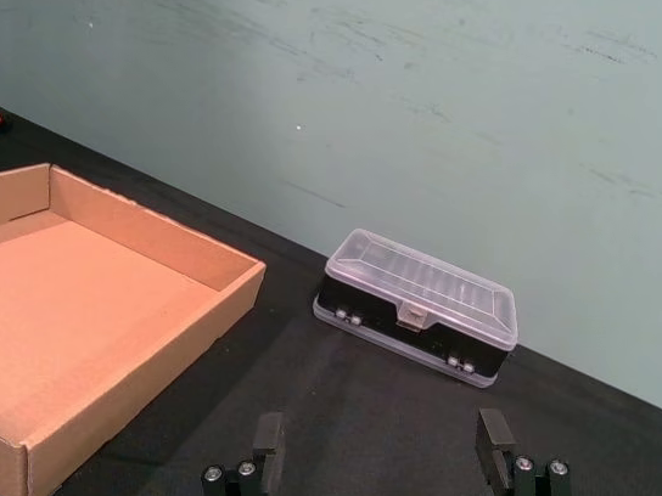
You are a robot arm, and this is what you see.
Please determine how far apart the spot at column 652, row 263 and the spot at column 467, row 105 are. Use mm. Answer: 324 mm.
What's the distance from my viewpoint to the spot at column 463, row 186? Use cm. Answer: 68.0 cm.
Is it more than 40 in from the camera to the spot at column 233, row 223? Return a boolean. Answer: False
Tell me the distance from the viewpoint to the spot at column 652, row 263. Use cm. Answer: 61.9 cm.
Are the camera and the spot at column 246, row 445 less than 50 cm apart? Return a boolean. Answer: True
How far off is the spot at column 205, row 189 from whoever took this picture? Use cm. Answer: 84.6 cm.
